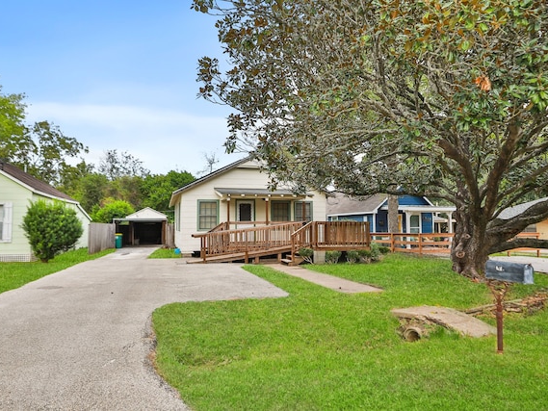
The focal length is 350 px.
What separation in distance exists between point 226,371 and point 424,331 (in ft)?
8.87

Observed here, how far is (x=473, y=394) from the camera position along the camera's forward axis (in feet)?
9.99

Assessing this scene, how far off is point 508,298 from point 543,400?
17.1 feet

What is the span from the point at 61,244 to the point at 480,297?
13.7 metres

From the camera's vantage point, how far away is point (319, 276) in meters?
10.0

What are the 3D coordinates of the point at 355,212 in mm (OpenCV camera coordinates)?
(5908, 490, 25622)

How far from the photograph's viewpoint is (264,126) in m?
7.21

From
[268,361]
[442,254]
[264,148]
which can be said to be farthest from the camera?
[442,254]

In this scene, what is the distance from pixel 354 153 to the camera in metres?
8.97

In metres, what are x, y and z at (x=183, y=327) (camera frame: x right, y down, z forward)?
(-1.31, 1.77, 5.04)

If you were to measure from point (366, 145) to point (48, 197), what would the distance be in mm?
14658

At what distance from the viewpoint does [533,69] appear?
4.18 metres

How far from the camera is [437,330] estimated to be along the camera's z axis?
185 inches

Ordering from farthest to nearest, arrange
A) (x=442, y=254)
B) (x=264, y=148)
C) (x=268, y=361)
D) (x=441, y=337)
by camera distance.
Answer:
(x=442, y=254) → (x=264, y=148) → (x=441, y=337) → (x=268, y=361)

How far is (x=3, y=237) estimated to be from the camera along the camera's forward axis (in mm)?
13438

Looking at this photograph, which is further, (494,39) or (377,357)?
(494,39)

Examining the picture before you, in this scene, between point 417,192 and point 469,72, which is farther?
point 417,192

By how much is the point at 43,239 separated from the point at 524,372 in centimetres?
1436

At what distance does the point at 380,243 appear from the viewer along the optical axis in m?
19.7

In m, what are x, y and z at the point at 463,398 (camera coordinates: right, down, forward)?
(1.58, 1.60, 2.98)

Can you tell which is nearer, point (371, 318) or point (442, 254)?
point (371, 318)

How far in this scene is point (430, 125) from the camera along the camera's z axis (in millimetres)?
5788

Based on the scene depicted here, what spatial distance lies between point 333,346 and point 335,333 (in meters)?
0.46
